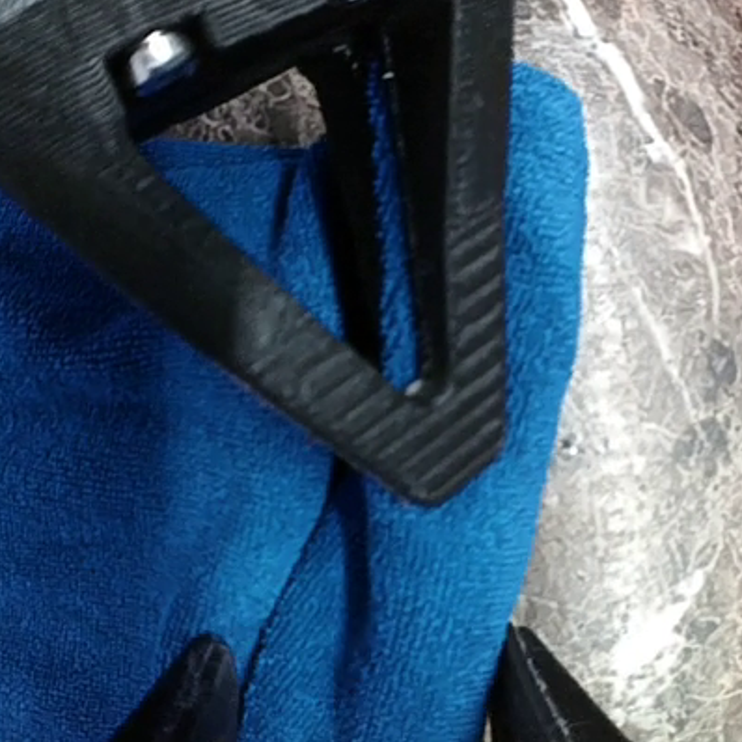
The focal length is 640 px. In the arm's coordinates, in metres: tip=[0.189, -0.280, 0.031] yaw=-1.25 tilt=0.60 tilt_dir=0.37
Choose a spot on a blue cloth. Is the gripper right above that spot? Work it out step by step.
Blue cloth: pixel (25, 496)
Spot straight below the gripper: (362, 661)
Gap right in the picture ≈ -0.063 m
Gap up in the picture ≈ 0.025 m
Picture right, in the arm's axes = (cos(yaw), sin(yaw)) = (cos(-1.25), sin(-1.25)) = (0.315, -0.949)
Picture up, in the arm's axes = (-sin(yaw), cos(yaw)) = (0.949, 0.315)
Move = gap right · picture right + gap up · picture up = -0.063 · (0.315, -0.949) + 0.025 · (0.949, 0.315) = (0.004, 0.068) m
Goal = tip + move = (0.189, -0.280) + (0.004, 0.068) = (0.193, -0.212) m
Length of the move = √(0.004² + 0.068²) = 0.068 m
Lined up (within 0.02 m)? 0.068 ≥ 0.02, so no
